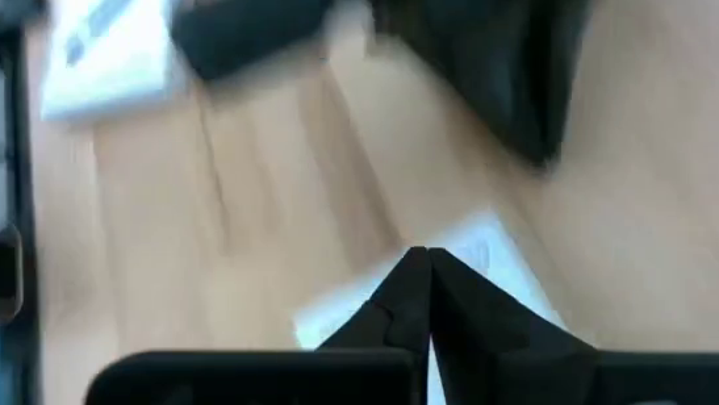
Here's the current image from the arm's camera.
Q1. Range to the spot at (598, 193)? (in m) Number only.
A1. 0.147

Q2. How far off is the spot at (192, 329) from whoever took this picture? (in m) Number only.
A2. 0.181

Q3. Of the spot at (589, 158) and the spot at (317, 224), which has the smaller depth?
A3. spot at (589, 158)

